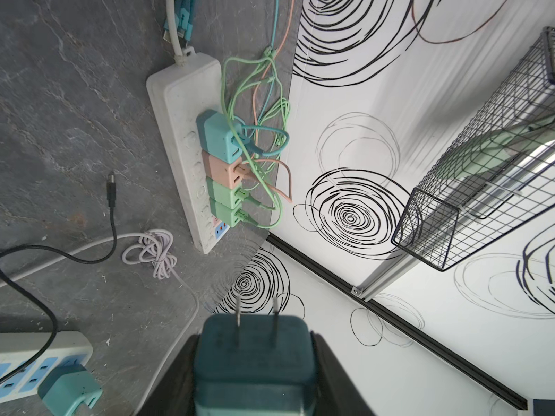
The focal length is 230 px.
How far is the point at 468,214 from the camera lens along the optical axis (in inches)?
19.18

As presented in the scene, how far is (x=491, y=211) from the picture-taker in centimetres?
46.4

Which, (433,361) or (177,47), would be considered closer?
(177,47)

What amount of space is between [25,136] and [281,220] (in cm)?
77.8

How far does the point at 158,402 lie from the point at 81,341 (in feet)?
0.98

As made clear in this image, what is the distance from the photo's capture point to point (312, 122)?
577 millimetres

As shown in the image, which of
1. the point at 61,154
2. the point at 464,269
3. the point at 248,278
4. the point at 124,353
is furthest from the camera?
the point at 248,278

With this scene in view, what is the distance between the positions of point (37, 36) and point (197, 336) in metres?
0.20

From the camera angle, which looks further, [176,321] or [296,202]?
[296,202]

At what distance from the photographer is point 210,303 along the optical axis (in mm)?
685

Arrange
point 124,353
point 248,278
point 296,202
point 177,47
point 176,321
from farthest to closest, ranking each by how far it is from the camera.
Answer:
point 248,278
point 296,202
point 176,321
point 124,353
point 177,47

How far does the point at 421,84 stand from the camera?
1.431 feet

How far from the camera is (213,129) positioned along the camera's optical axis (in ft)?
0.79

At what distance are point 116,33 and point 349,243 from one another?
2.451ft

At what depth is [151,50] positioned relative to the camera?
20.2 centimetres

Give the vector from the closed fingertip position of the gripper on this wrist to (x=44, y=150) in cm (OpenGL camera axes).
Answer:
(-16.8, 9.3, -6.8)

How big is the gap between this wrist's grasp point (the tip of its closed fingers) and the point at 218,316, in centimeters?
1.9

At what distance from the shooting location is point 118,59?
0.592 feet

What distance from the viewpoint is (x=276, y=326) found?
0.09 m

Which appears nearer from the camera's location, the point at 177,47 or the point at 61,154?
the point at 61,154

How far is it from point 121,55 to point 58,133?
7.8 cm

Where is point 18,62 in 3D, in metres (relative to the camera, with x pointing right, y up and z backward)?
(-0.162, 0.085, -0.131)

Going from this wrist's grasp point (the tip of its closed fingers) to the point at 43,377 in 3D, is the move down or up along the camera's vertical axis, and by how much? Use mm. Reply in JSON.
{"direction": "down", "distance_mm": 113}

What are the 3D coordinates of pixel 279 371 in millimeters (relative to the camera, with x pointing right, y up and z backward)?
(0, -49, -75)

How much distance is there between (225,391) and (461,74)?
52.0cm

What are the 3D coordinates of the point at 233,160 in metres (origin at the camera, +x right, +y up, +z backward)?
(-0.053, 0.051, -0.265)

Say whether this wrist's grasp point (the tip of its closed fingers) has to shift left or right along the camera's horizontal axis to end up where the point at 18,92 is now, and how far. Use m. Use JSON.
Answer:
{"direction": "left", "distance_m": 0.158}
